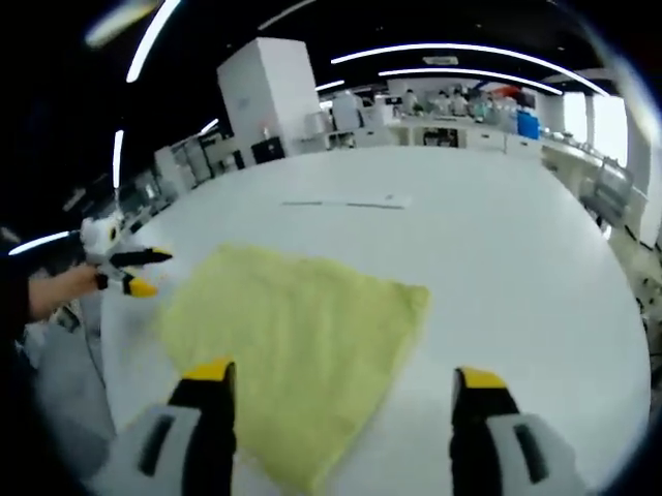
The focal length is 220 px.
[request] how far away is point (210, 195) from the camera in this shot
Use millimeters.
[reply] ~895 millimeters
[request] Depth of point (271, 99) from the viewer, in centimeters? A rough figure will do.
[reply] ~177 centimeters
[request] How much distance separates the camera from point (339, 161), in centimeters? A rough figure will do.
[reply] ~74 centimeters
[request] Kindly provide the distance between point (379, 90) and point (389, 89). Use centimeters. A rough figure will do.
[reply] ~29 centimeters
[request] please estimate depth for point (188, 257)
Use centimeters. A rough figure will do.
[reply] ~40 centimeters
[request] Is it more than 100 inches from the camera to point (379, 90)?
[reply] Yes
